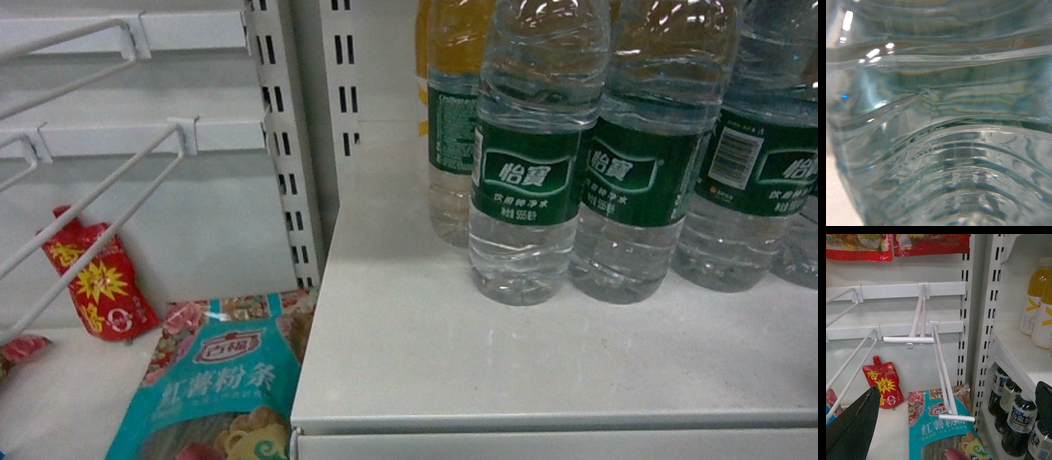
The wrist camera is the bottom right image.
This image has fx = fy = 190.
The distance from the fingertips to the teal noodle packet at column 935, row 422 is 43.5 cm.
